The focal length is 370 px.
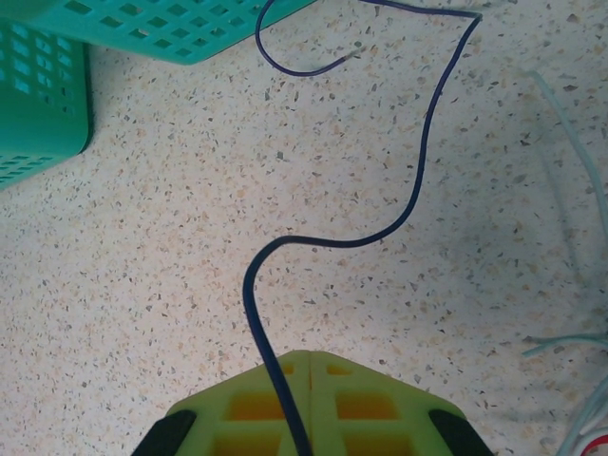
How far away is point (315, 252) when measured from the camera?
0.531 feet

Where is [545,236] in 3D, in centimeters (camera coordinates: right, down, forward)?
(8.2, 0.1, 12.6)

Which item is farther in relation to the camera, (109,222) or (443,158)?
(109,222)

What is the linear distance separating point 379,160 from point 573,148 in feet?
0.218

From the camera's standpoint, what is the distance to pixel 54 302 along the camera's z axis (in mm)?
239

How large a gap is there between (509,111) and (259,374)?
0.124 meters

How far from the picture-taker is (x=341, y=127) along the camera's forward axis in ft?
0.529

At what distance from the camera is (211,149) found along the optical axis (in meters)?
0.191

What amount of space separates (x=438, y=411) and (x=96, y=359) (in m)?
0.217

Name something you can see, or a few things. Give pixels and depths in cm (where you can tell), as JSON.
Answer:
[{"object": "dark cable", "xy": [418, 180]}, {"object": "bench", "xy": [142, 237], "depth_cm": 20.8}]

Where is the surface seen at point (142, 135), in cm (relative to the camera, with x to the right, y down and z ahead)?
(-9.4, -5.6, 21.4)

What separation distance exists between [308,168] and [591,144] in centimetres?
10.4

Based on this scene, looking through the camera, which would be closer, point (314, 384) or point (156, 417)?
point (314, 384)

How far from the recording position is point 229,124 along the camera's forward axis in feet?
0.615

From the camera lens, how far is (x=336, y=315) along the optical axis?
0.511 feet

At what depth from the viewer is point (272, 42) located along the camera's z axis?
18.0 cm

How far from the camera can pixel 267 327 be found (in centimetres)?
17.0
